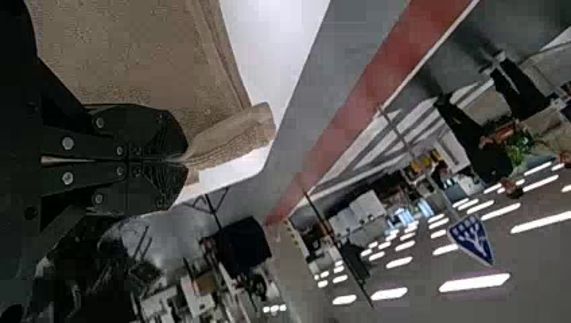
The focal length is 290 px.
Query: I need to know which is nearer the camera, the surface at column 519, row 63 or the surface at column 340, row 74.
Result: The surface at column 340, row 74.
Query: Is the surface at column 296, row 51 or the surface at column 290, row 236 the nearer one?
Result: The surface at column 296, row 51.
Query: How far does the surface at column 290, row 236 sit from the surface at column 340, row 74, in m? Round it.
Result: 5.2 meters.
